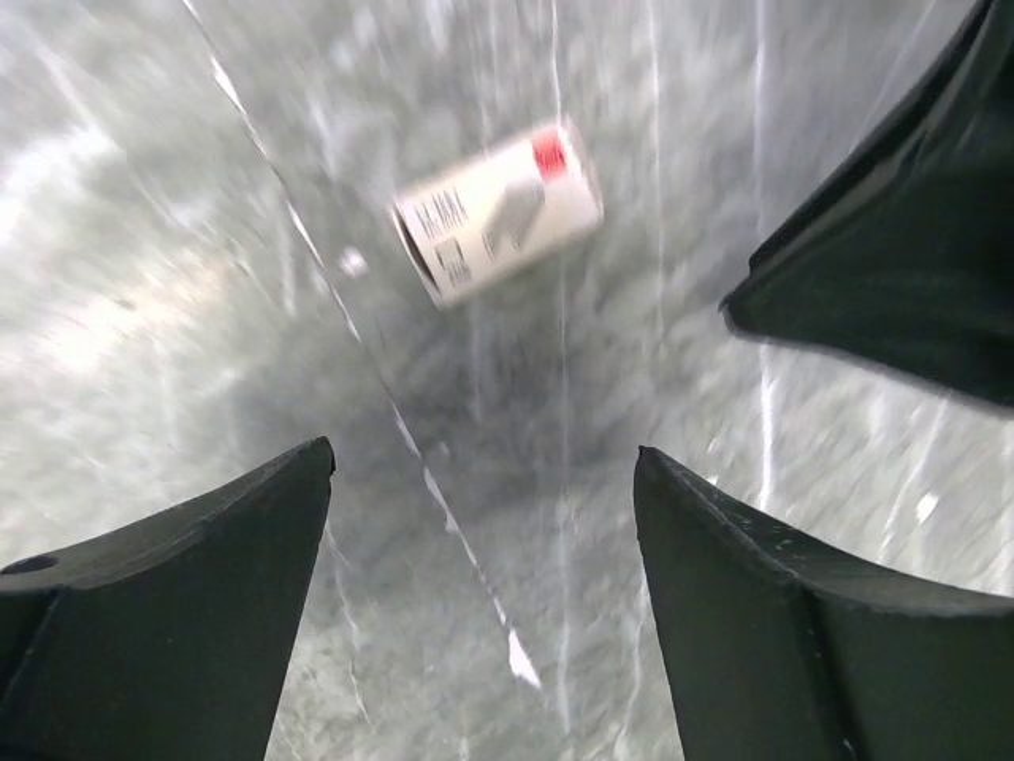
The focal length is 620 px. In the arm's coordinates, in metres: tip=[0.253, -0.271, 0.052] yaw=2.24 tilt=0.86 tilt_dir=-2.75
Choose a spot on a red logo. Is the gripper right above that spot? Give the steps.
Red logo: at (550, 159)
Spot straight below the gripper: (443, 432)
Error right in the picture ≈ 0.026 m
Error up in the picture ≈ 0.079 m
Picture right, in the arm's axes = (cos(yaw), sin(yaw)) = (cos(2.24), sin(2.24)) = (-0.620, 0.784)
Picture up, in the arm's axes = (-sin(yaw), cos(yaw)) = (-0.784, -0.620)
Move = error right × picture right + error up × picture up = 0.026 × (-0.620, 0.784) + 0.079 × (-0.784, -0.620) = (-0.078, -0.029) m
New position = tip + move = (0.253, -0.271) + (-0.078, -0.029) = (0.175, -0.300) m
Distance to move = √((-0.078)² + (-0.029)²) = 0.083 m
Lined up (within 0.02 m)? 0.083 ≥ 0.02, so no
